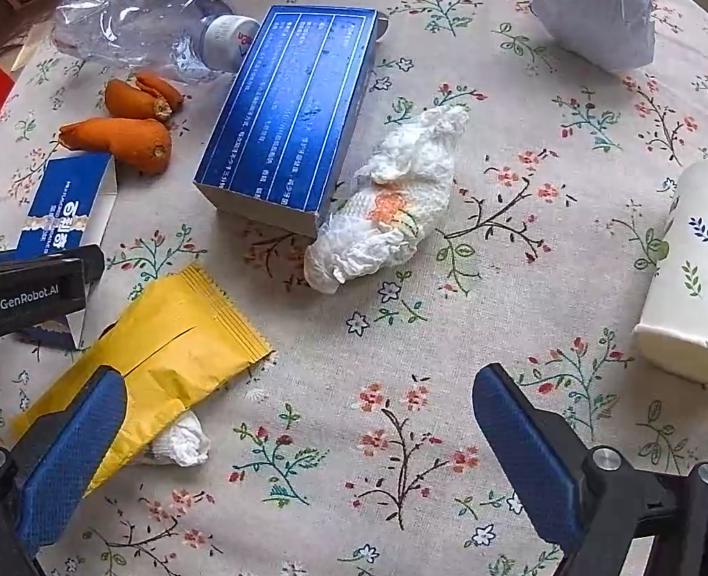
- depth of point (85, 246) relative to point (104, 441), how much more
Measure in cm.
= 9.0
- depth of point (244, 331) relative to point (580, 446), how much more
Measure in cm.
= 9.7
- depth of point (48, 342) relative to point (331, 240), how much more
Measure in cm.
= 3.0
- Roughly how far is point (580, 446) from point (104, 441) in the actual scene? Measure in cm.
= 11.3
- Find the depth of point (127, 323). Measure in cm.
= 16.7
